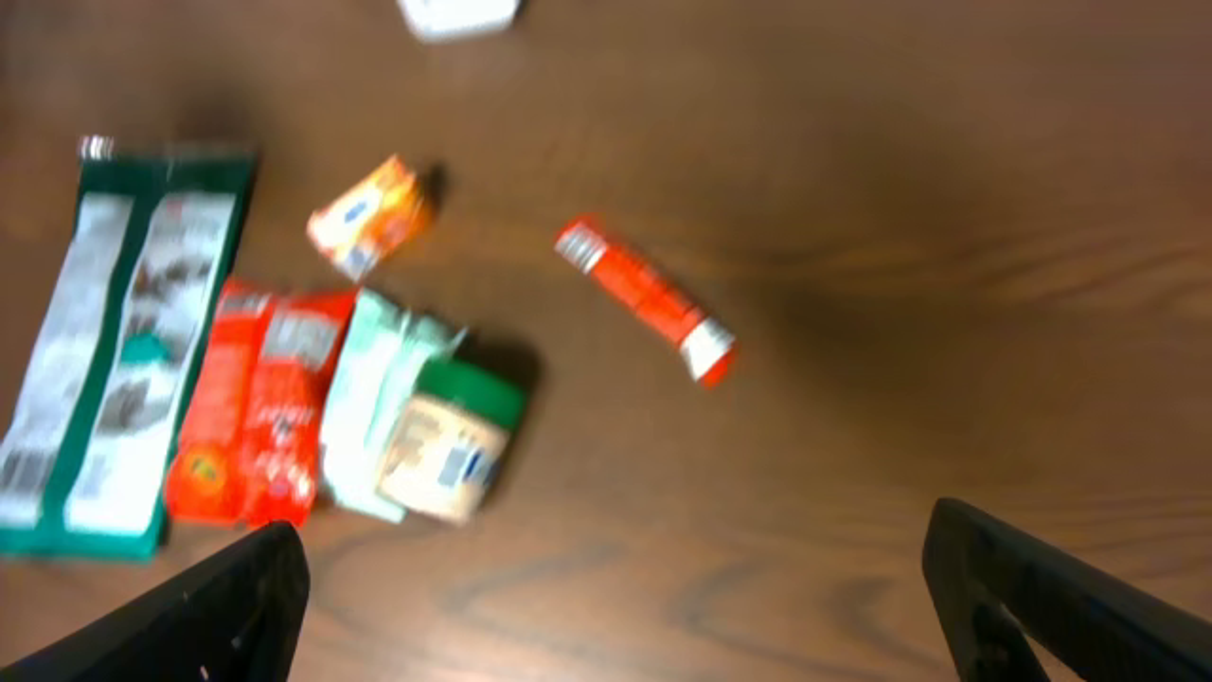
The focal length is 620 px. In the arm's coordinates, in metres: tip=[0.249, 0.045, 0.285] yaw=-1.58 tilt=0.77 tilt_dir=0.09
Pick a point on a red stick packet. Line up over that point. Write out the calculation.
Red stick packet: at (247, 465)
Where the gripper would land: (647, 554)
Error right in the image: about -0.244 m
Error up in the image: about 0.048 m
Image right, in the arm's axes = (cos(yaw), sin(yaw)) = (cos(-1.58), sin(-1.58)) = (-0.009, -1.000)
Image up, in the arm's axes = (-sin(yaw), cos(yaw)) = (1.000, -0.009)
Move = error right * image right + error up * image up = -0.244 * (-0.009, -1.000) + 0.048 * (1.000, -0.009) = (0.050, 0.244) m
Goal = tip + move = (0.249, 0.045) + (0.050, 0.244) = (0.299, 0.289) m
Length of the move = sqrt(0.050^2 + 0.244^2) = 0.249 m
Already lined up (within 0.02 m)? 0.249 >= 0.02, so no
